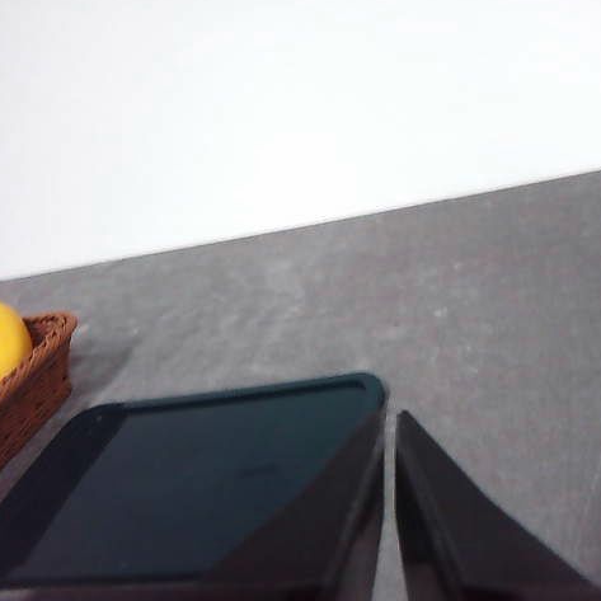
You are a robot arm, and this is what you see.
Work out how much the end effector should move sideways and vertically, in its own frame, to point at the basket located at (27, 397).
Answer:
0.288 meters to the left; 0.171 meters down
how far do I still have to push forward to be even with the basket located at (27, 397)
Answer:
0.296 meters
